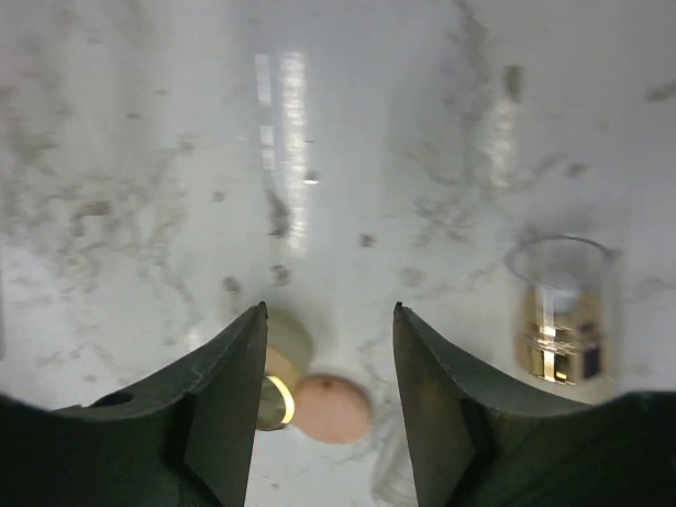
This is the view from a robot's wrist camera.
3D distance between the surface at (479, 62) and the surface at (647, 290)	14.0 centimetres.
estimated 3D distance, the surface at (355, 323) to the surface at (194, 195)	12.0 centimetres.
the surface at (194, 195) observed depth	24.0 centimetres.
the surface at (521, 198) distance from lens	20.2 centimetres.
the surface at (479, 62) depth estimate	17.8 centimetres.
